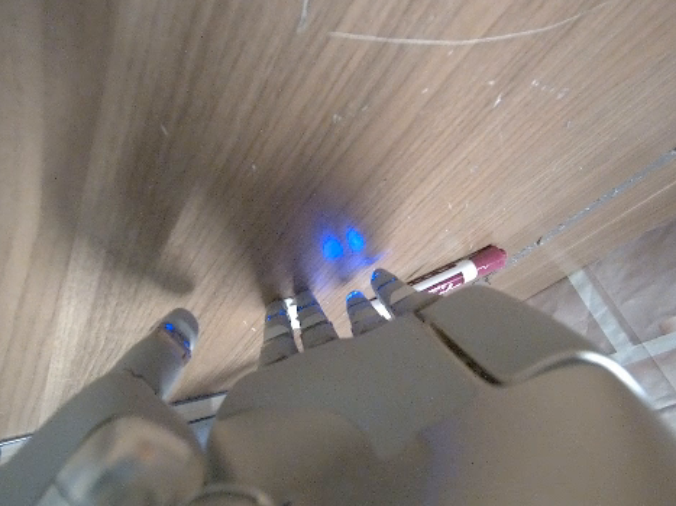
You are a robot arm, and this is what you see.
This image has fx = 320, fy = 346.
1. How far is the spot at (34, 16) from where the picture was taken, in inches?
2.6
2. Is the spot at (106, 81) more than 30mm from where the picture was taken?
Yep
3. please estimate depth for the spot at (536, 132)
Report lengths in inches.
6.7
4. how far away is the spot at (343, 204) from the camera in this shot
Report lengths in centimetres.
15.8
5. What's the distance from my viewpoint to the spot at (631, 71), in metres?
0.160
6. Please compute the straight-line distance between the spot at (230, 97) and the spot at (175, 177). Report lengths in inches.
1.3
